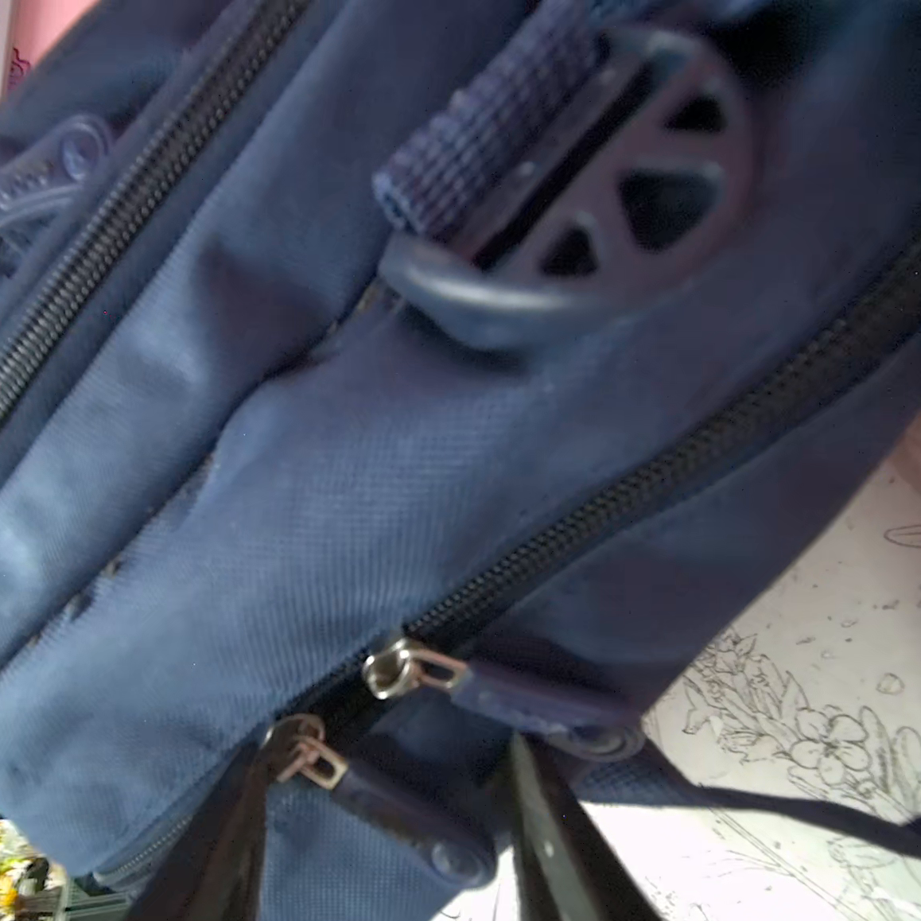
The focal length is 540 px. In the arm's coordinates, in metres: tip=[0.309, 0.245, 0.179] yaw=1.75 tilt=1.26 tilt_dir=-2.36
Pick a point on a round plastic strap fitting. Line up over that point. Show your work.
Round plastic strap fitting: at (623, 189)
Going straight down, the gripper lands at: (837, 749)
Error right in the picture ~ 0.069 m, after correcting for the viewing angle (in raw pixels, the point is left of the landing spot)
Error up in the picture ~ 0.061 m
Picture right, in the arm's axes = (cos(yaw), sin(yaw)) = (cos(1.75), sin(1.75)) = (-0.178, 0.984)
Picture up, in the arm's axes = (-sin(yaw), cos(yaw)) = (-0.984, -0.178)
Move = error right * picture right + error up * picture up = 0.069 * (-0.178, 0.984) + 0.061 * (-0.984, -0.178) = (-0.072, 0.057) m
Target = tip + move = (0.309, 0.245) + (-0.072, 0.057) = (0.237, 0.302) m
Length of the move = sqrt((-0.072)**2 + 0.057**2) = 0.092 m
Already lined up (within 0.02 m)? 0.092 >= 0.02, so no
